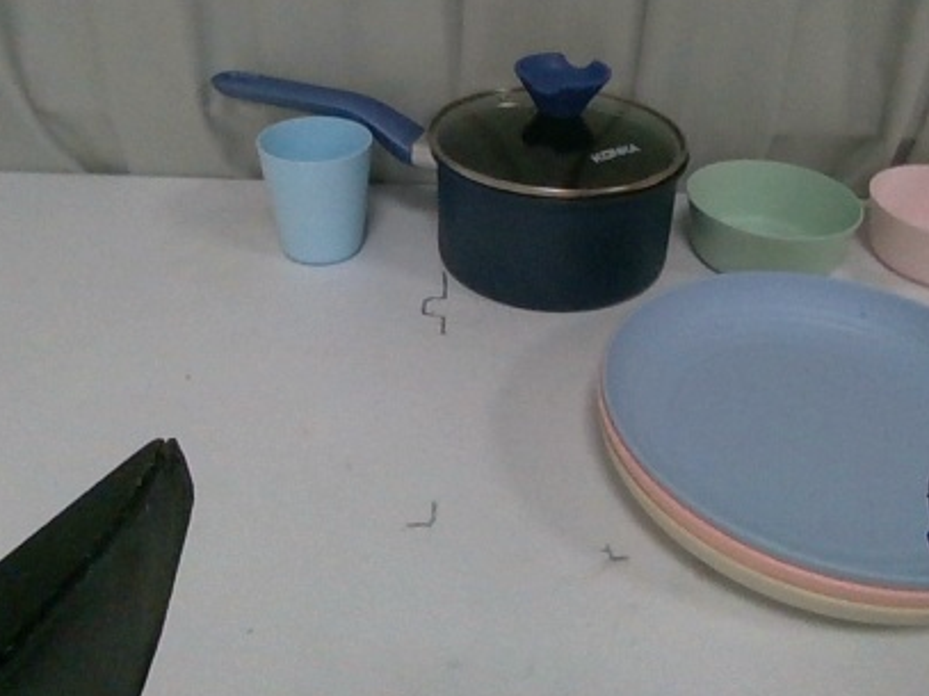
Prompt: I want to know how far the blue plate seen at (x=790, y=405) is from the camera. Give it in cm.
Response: 48.9 cm

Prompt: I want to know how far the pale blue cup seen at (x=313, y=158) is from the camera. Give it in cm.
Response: 63.3 cm

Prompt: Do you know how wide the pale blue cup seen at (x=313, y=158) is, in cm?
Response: 6.4 cm

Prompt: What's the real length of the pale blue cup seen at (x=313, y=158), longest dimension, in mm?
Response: 102 mm

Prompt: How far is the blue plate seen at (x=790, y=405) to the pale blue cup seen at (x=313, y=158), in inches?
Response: 13.7 in

